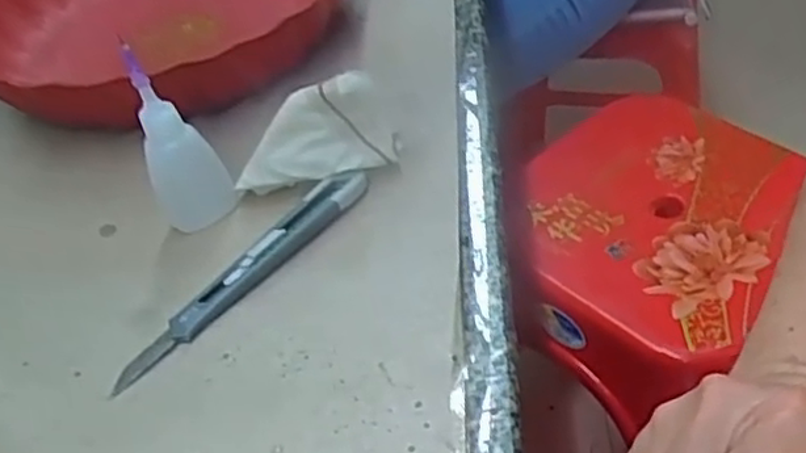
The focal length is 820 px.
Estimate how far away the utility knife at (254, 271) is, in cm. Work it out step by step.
Edge pixels: (110, 392), (365, 171)
Real size across the view ≈ 15.6 cm
Size in pixels = √((365 − 110)² + (392 − 171)²) = 337 px
Depth = focal length × real size / size in pixels = 820 × 15.6 / 337 = 38.0 cm
